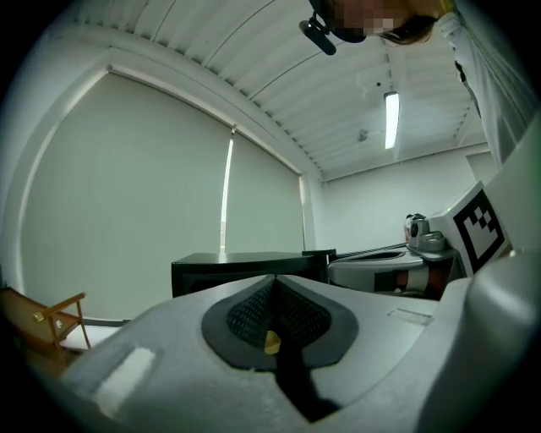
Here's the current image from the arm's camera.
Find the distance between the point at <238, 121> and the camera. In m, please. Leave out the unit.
1.43
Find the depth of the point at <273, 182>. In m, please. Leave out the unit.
2.01
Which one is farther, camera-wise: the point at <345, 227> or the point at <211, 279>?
point at <345, 227>
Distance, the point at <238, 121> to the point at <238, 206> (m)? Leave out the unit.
1.14
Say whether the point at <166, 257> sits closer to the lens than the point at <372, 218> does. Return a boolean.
true
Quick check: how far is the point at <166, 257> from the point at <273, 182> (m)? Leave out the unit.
1.71
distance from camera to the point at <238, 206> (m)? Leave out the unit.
1.41
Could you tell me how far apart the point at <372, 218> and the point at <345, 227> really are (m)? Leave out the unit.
0.67
